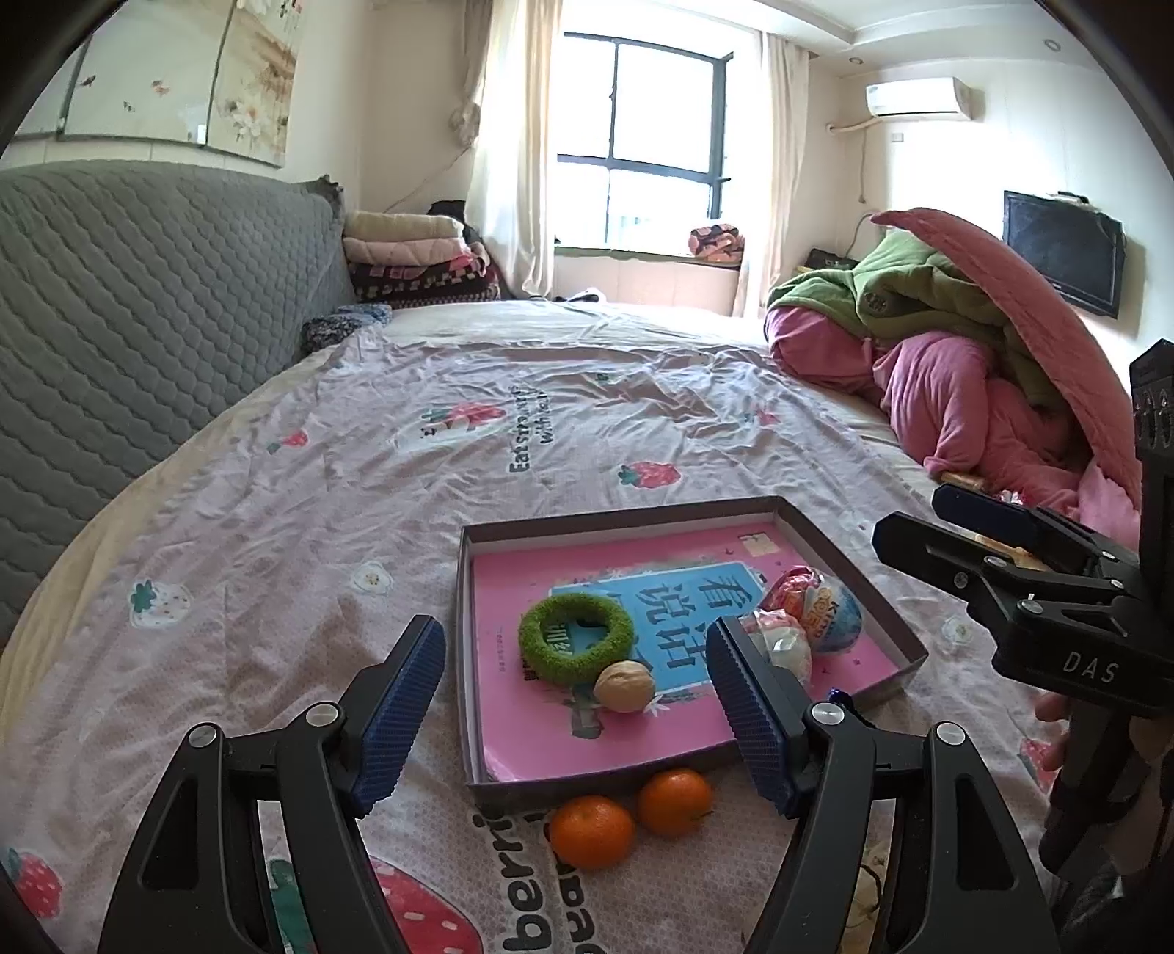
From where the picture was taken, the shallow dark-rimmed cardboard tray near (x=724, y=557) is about 38.3 centimetres away.
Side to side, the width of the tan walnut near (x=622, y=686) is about 3.4 centimetres.
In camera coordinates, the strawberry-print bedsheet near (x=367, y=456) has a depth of 49.4 centimetres.
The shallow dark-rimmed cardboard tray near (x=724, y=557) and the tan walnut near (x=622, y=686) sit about 18.6 centimetres from each other.
